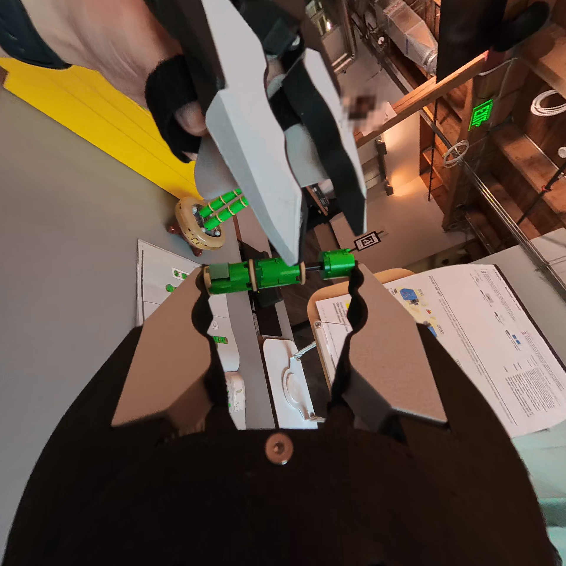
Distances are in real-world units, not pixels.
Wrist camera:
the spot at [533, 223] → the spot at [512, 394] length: 547.8 cm
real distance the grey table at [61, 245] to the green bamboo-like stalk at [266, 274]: 27.2 cm
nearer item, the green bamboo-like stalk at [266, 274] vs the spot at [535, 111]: the green bamboo-like stalk at [266, 274]
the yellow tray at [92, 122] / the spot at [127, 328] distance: 28.0 cm
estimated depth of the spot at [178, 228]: 40.8 cm
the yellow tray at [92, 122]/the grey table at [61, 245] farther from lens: the yellow tray
